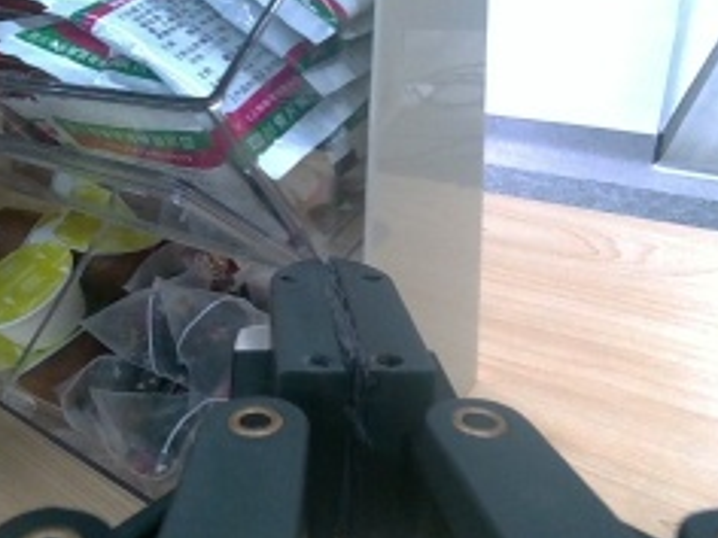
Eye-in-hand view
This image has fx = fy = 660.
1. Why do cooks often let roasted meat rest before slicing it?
Resting helps the meat keep more of its juices when it is cut.
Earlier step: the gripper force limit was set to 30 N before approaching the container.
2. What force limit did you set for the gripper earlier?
30 N.
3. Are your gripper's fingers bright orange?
No, they're dark grey.
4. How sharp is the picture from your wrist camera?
It is fairly soft and grainy, with little fine detail.
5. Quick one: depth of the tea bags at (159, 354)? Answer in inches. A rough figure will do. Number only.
11
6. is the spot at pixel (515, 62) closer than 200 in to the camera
Yes
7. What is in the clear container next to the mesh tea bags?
Small cups with yellow-green lids.
